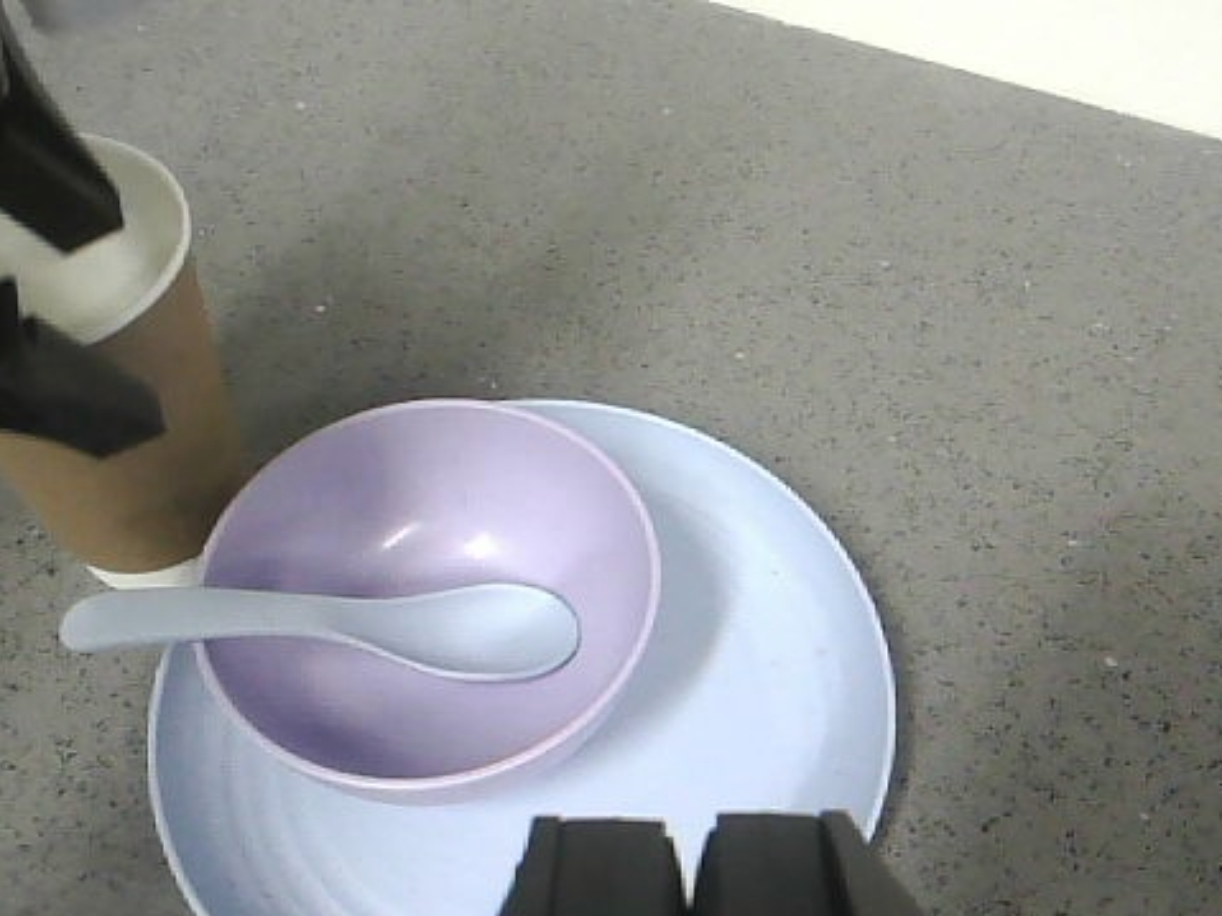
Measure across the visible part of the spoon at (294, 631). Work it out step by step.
True size ~ 14.6 cm
Edge pixels: (59, 631), (577, 631)
Size in the image = 577 - 59 = 518 px
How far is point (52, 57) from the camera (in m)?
0.578
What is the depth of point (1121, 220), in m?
0.547
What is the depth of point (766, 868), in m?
0.107
